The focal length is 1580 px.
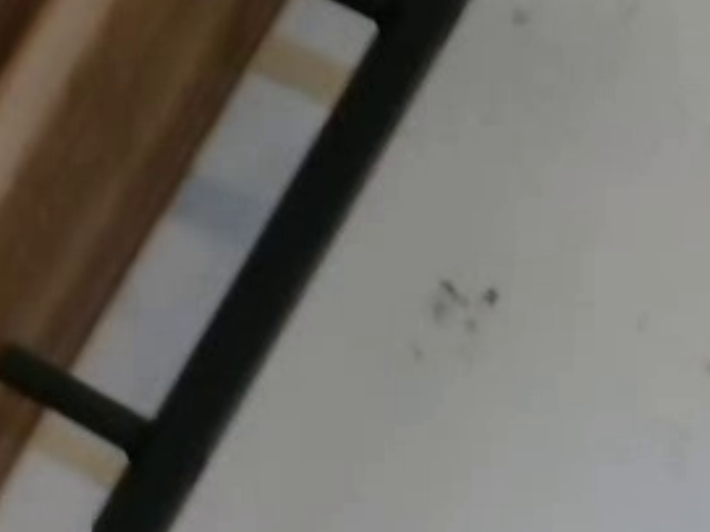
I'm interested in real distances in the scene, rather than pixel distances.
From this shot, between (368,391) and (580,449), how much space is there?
0.194 ft

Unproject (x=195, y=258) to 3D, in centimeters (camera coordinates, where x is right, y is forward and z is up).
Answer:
(-4.6, 45.1, 0.2)

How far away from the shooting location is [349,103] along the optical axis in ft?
1.26

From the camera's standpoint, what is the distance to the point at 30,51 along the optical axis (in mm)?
336

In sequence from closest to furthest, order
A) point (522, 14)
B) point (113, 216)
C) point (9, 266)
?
point (9, 266) → point (113, 216) → point (522, 14)

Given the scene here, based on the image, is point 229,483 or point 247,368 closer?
point 247,368

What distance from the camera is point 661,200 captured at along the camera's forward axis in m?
0.45

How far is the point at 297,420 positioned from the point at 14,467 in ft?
0.26

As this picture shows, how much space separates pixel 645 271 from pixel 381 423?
84mm

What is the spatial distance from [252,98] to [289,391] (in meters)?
0.09

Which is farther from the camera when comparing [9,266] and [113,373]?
[113,373]

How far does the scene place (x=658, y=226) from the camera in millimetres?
445

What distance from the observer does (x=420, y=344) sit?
439 mm

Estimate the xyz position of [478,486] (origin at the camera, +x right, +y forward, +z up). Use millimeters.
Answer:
(33, 426, -59)

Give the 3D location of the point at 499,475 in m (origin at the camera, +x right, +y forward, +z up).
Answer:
(0.039, 0.427, -0.056)

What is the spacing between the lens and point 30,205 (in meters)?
0.35

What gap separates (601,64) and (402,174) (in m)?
0.07

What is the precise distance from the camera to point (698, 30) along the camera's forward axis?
0.46 meters

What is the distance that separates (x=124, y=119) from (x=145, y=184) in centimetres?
4.0

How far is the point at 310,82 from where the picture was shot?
465 millimetres

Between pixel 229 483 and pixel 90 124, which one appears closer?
pixel 90 124

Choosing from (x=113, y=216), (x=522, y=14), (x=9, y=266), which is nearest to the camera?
(x=9, y=266)

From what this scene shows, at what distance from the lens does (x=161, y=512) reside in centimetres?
36.3
